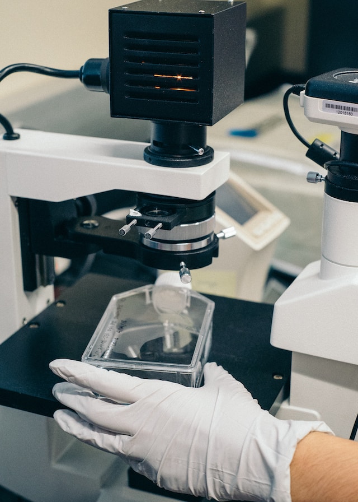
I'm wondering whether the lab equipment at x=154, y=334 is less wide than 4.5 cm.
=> No
